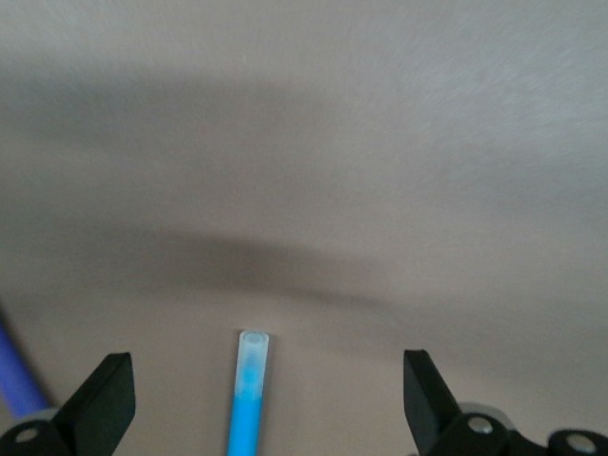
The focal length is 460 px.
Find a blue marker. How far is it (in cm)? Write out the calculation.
Pixel: (245, 404)
Edges: (231, 401), (263, 405)
Size in the image = sqrt((263 - 231)**2 + (405 - 401)**2) = 32 px
Actual size ~ 1.7 cm
Depth = focal length * actual size / size in the image = 460 * 1.7 / 32 = 24.4 cm
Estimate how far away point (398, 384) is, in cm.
24.8
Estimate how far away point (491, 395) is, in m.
0.247
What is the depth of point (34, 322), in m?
0.248
